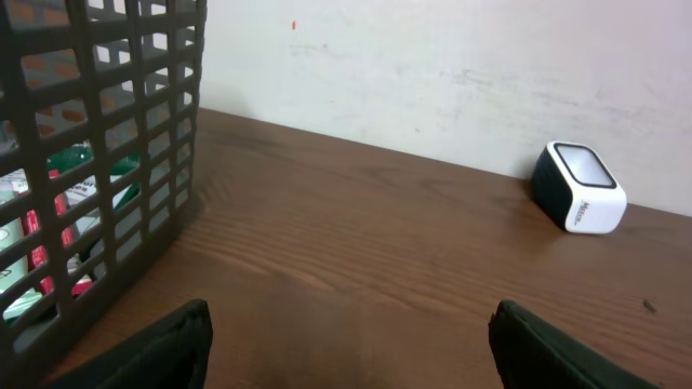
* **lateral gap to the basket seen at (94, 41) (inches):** left: 4.9
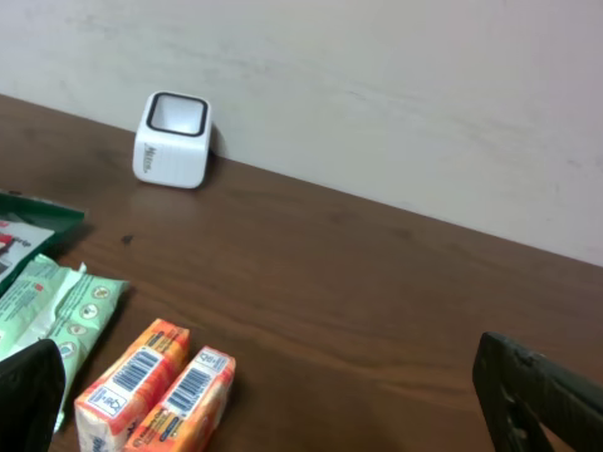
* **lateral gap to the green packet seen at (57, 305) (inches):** left: 5.7
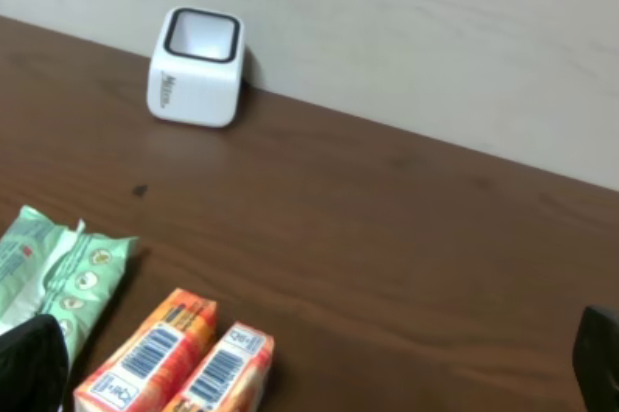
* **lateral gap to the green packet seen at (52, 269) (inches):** left: 5.8
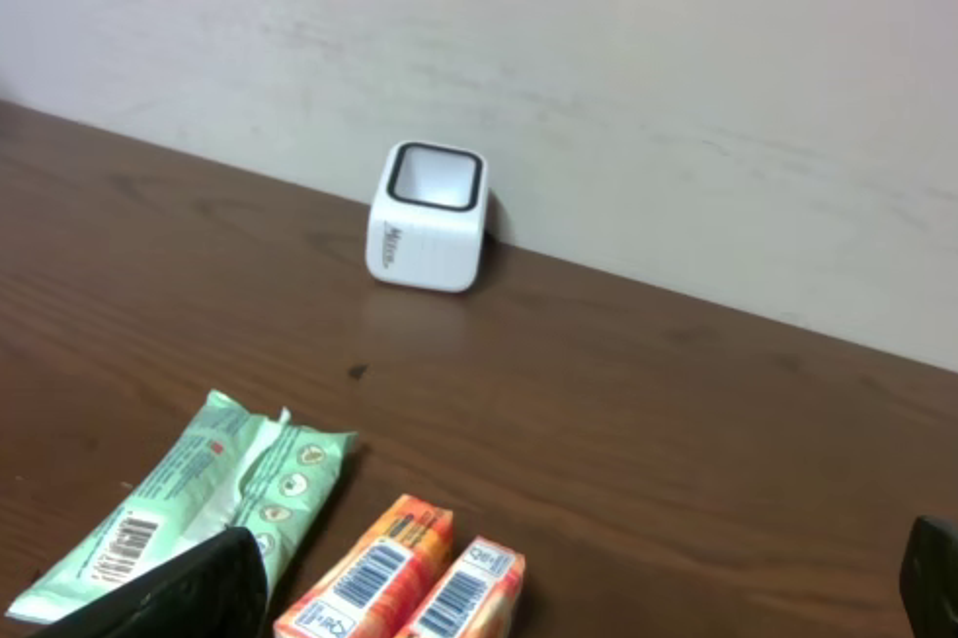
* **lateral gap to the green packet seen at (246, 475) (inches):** left: 5.8
